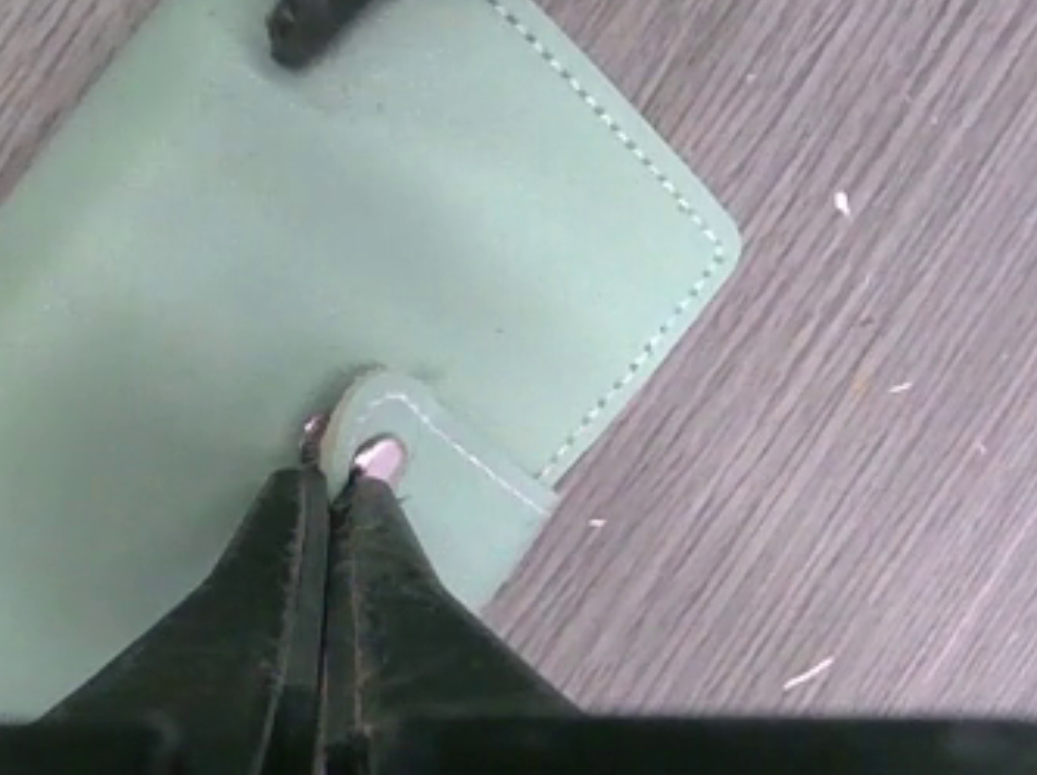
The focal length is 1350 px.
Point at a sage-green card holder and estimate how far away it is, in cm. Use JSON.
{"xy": [406, 225], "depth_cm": 15.3}
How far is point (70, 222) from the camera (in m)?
0.14
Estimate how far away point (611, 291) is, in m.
0.16
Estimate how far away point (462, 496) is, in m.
0.16
